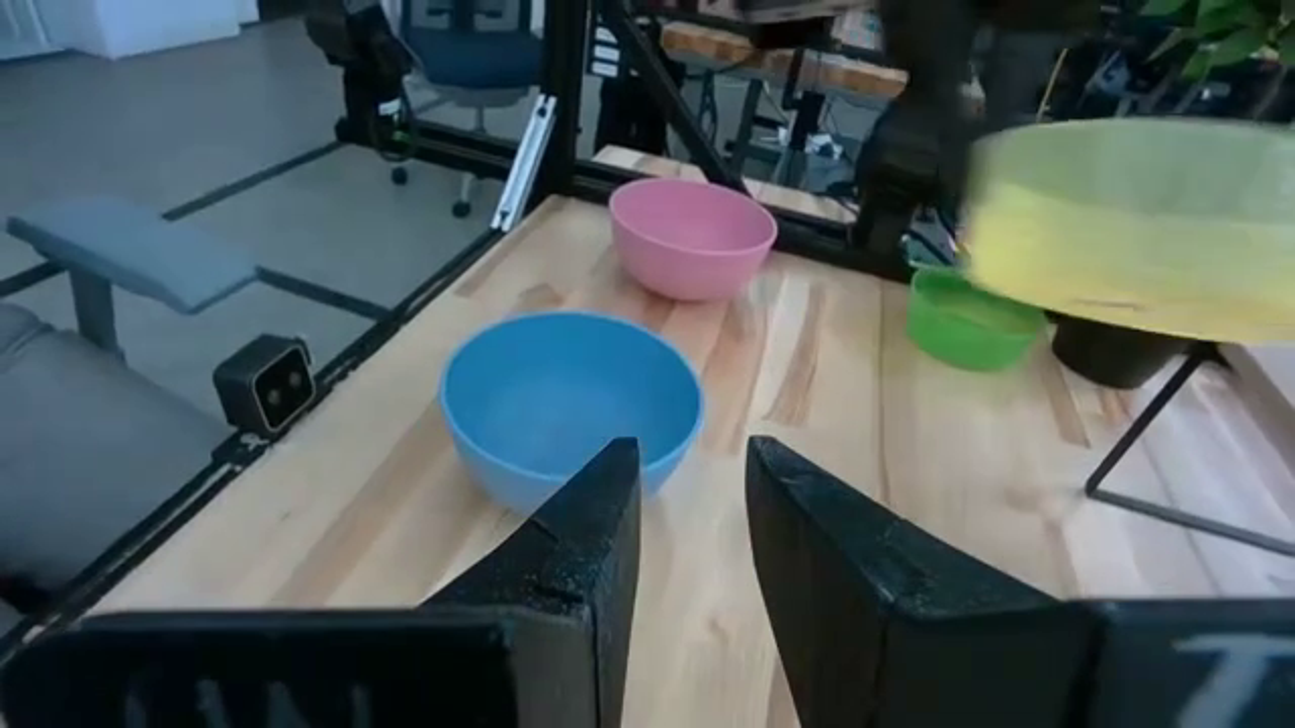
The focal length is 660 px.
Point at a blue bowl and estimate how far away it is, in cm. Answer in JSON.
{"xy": [569, 381], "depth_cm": 44.7}
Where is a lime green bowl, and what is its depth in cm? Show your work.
Pixel: (978, 330)
Endpoints: (911, 298), (1025, 351)
Size in the image = √((1025 - 911)² + (351 - 298)²) = 126 px
True size ≈ 10.3 cm
Depth = focal length · true size / size in the image = 660 · 10.3 / 126 = 54.0 cm
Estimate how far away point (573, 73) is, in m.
0.675
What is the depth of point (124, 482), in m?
0.582
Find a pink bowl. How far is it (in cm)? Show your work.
Pixel: (680, 263)
Endpoints: (614, 230), (768, 252)
Size in the image = √((768 - 614)² + (252 - 230)²) = 156 px
True size ≈ 13.1 cm
Depth = focal length · true size / size in the image = 660 · 13.1 / 156 = 55.4 cm
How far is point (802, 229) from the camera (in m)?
0.726
